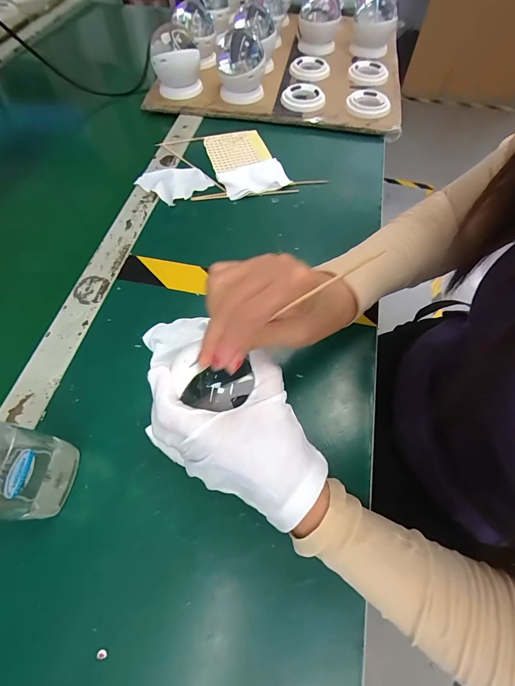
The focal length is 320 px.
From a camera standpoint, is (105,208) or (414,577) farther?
(105,208)

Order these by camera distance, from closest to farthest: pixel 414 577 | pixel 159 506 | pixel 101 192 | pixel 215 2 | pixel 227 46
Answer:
pixel 414 577, pixel 159 506, pixel 227 46, pixel 215 2, pixel 101 192

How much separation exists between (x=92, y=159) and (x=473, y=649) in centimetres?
141.9

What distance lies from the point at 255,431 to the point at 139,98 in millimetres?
751

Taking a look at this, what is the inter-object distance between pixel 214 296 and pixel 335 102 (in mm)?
733

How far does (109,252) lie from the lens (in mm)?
396

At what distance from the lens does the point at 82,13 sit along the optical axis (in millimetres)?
1034

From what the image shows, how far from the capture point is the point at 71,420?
0.293 m

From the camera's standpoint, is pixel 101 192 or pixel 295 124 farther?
pixel 101 192

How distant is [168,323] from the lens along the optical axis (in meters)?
0.342

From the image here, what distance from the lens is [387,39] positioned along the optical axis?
2.089ft

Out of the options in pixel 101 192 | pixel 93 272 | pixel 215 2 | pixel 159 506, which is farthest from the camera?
pixel 101 192

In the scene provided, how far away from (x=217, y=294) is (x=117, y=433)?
16.8 cm

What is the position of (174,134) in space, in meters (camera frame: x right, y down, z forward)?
(-0.136, -0.340, 0.529)

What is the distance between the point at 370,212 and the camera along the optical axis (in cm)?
74.3

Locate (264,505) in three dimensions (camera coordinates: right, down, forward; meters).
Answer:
(0.005, 0.112, 0.223)

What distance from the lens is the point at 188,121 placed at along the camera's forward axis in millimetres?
546

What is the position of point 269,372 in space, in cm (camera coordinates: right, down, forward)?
(0.9, 2.2, 23.7)

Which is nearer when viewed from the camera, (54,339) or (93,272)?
(54,339)

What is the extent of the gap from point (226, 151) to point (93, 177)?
885mm

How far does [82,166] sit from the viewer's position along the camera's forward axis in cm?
109.3

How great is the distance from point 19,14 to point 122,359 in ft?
3.845

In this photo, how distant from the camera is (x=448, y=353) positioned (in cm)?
38.5
